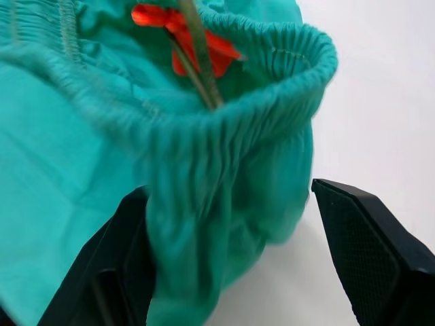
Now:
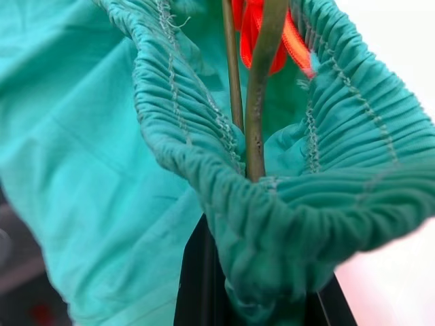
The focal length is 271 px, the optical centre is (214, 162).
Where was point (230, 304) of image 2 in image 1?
moved
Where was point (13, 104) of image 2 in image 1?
out of view
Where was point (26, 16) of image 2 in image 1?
out of view
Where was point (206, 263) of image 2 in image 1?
on the gripper
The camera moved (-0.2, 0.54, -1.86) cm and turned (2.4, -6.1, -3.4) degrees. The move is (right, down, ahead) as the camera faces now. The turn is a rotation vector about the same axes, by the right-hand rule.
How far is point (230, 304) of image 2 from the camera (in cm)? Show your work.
Same point in image 1: it moved, so can't triangulate
Depth by eye ≈ 6.1 cm
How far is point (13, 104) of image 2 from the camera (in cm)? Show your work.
Same point in image 1: out of view, so can't triangulate
Depth by eye ≈ 14.3 cm
